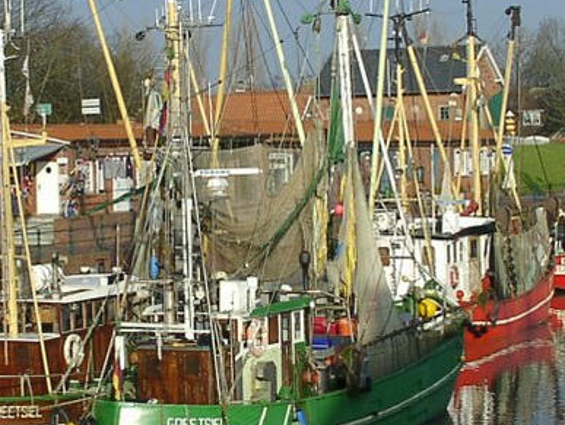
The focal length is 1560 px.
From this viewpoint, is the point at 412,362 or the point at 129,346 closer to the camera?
the point at 129,346

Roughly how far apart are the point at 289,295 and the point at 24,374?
5508 millimetres

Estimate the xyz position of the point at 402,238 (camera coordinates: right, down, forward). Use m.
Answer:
(3.30, 0.72, 43.05)

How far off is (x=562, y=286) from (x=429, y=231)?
15472 millimetres

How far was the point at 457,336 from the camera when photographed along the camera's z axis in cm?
3680

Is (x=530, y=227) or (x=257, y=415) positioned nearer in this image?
(x=257, y=415)

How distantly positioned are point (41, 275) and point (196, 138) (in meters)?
28.1

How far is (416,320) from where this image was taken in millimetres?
36130

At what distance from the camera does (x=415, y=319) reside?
3622 cm

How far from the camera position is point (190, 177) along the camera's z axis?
95.0 feet

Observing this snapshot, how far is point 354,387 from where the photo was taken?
30786mm

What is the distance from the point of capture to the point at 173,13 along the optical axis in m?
30.0

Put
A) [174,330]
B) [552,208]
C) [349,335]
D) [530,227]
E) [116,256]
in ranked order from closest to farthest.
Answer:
[174,330] < [349,335] < [116,256] < [530,227] < [552,208]

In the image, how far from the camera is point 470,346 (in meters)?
44.5

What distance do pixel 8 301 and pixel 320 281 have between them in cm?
868

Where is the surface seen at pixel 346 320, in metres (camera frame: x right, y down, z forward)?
(1.37, 2.31, 33.48)

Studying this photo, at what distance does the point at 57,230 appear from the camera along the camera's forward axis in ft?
176

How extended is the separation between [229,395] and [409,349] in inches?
281

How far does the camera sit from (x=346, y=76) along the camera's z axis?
120 feet

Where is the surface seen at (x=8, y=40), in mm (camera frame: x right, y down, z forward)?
(-5819, -3650, 32791)

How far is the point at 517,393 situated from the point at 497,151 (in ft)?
58.9

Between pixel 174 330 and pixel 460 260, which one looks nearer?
pixel 174 330

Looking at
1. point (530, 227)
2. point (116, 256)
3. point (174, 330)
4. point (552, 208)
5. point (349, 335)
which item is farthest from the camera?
point (552, 208)
